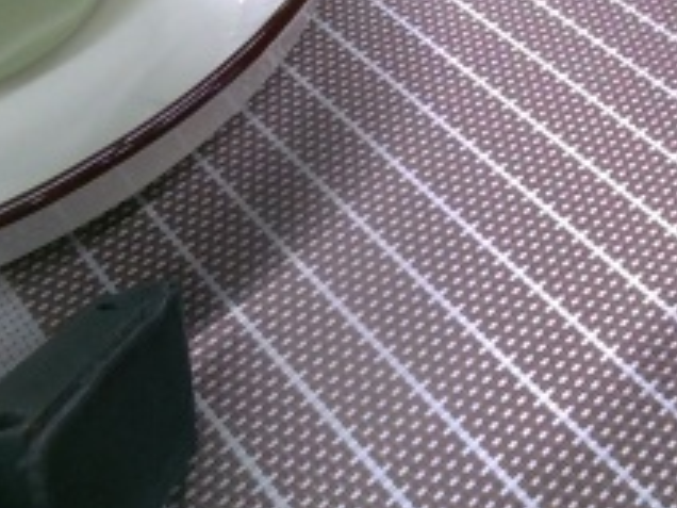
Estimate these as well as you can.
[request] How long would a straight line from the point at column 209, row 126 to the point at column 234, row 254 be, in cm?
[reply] 2.4
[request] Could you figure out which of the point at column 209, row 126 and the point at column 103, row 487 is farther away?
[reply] point at column 209, row 126
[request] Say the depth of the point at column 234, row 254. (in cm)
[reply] 11.8
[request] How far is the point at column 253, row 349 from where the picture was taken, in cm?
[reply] 10.9
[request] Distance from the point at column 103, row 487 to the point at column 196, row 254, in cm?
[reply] 5.5
